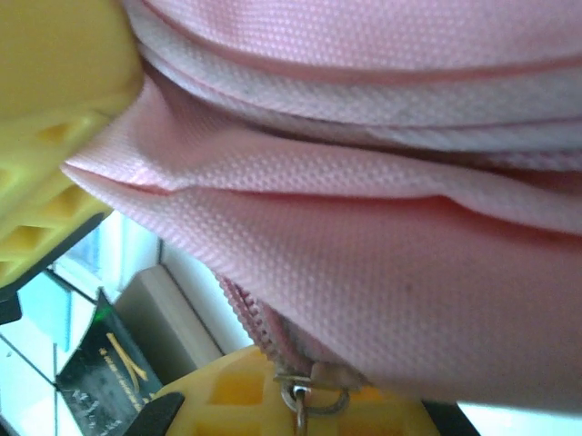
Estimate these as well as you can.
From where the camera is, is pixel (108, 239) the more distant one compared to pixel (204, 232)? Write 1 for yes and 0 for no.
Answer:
1
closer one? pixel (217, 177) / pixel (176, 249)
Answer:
pixel (217, 177)
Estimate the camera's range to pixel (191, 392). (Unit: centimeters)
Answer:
6.4 cm
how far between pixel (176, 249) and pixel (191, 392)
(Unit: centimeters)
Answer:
11.9 cm
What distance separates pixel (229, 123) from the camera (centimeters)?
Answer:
6.9 cm
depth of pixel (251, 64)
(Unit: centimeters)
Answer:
6.5 cm
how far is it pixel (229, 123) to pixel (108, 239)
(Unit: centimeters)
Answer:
16.4 cm
